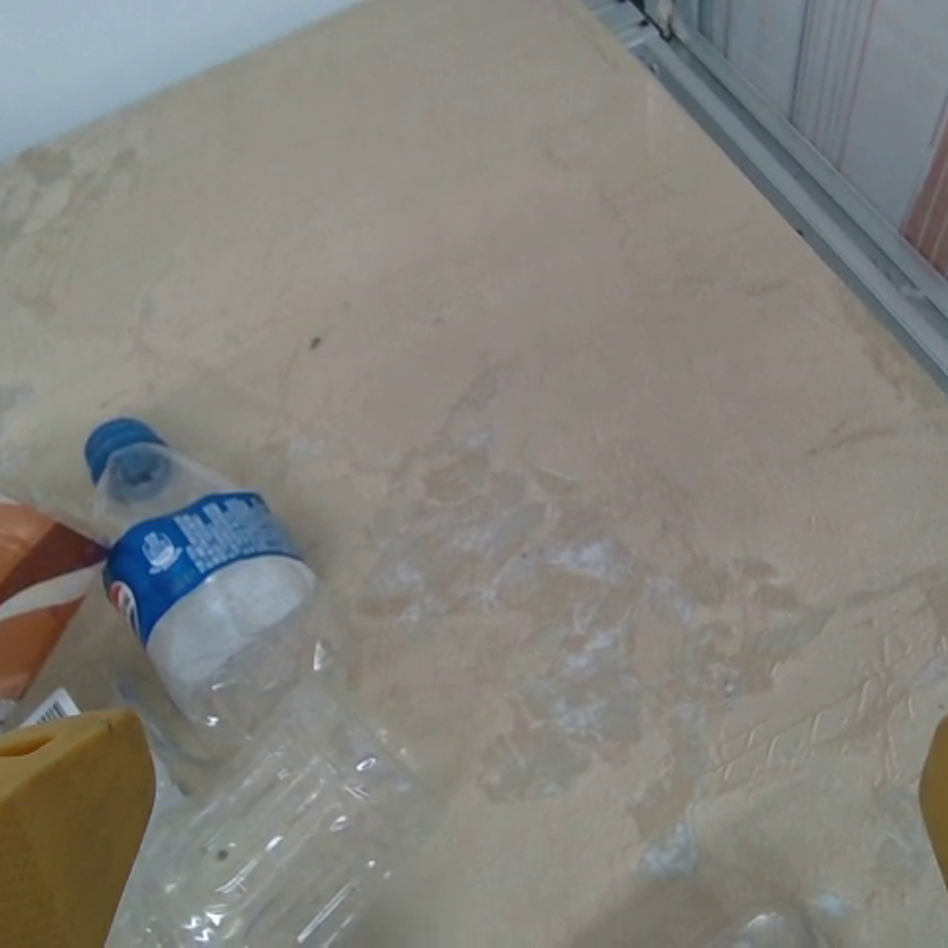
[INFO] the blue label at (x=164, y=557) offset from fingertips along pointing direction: 15.5 cm
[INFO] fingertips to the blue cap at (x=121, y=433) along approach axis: 22.0 cm
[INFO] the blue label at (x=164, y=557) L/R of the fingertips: Left
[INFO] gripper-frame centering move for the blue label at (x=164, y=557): Left 12.9 cm; down 7.6 cm
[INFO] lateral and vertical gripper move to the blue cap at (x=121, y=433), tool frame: Left 17.2 cm; down 5.8 cm
